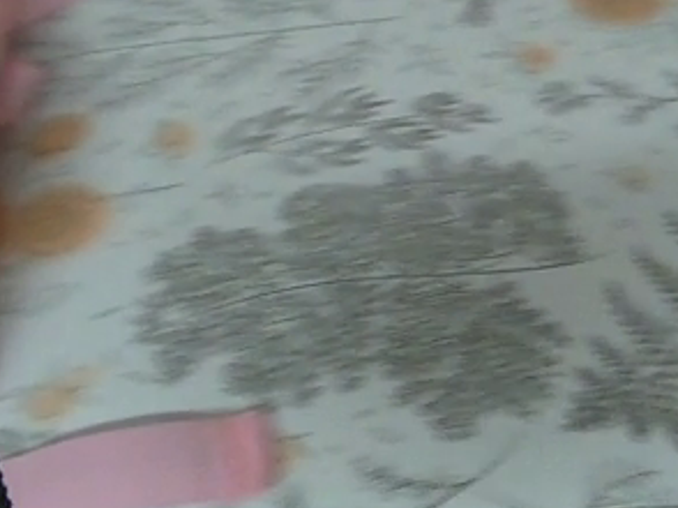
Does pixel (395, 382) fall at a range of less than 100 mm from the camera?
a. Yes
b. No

b. No

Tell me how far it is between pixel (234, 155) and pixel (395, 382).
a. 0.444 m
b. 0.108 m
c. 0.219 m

b. 0.108 m

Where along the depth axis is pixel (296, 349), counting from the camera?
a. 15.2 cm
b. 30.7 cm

b. 30.7 cm

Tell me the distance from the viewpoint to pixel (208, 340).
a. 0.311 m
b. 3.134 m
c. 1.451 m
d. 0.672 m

a. 0.311 m

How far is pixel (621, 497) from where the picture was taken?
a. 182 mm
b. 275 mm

b. 275 mm

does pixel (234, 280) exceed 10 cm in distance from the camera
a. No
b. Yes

b. Yes

